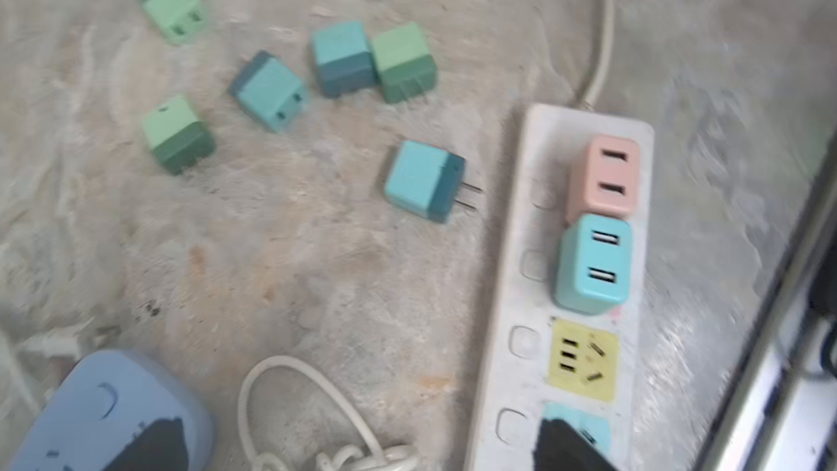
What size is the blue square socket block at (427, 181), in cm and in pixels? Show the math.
Real size: about 4.6 cm
Edge pixels: (392, 168), (457, 192)
Size in pixels = sqrt((457 - 392)^2 + (192 - 168)^2) = 69 px
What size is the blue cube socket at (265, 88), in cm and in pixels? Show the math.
Real size: about 5.2 cm
Edge pixels: (243, 68), (295, 115)
Size in pixels = sqrt((295 - 243)^2 + (115 - 68)^2) = 70 px
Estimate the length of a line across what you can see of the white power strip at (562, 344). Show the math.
Real size: about 7.9 cm
Edge pixels: (489, 333), (636, 356)
Size in pixels = sqrt((636 - 489)^2 + (356 - 333)^2) = 149 px
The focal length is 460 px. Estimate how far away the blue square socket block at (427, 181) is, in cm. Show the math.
Distance = focal length * real size / size in pixels = 460 * 4.6 / 69 = 30.7 cm
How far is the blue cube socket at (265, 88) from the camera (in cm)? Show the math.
Distance = focal length * real size / size in pixels = 460 * 5.2 / 70 = 34.2 cm
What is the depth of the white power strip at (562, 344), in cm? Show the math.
Distance = focal length * real size / size in pixels = 460 * 7.9 / 149 = 24.4 cm
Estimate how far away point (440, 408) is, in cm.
28.5
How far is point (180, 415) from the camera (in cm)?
27.5
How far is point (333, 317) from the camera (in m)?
0.31
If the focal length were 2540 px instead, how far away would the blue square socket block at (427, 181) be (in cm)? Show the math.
Distance = focal length * real size / size in pixels = 2540 * 4.6 / 69 = 169.3 cm
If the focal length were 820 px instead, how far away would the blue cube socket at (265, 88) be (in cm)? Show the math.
Distance = focal length * real size / size in pixels = 820 * 5.2 / 70 = 60.9 cm
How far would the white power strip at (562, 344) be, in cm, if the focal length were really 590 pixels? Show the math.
Distance = focal length * real size / size in pixels = 590 * 7.9 / 149 = 31.3 cm
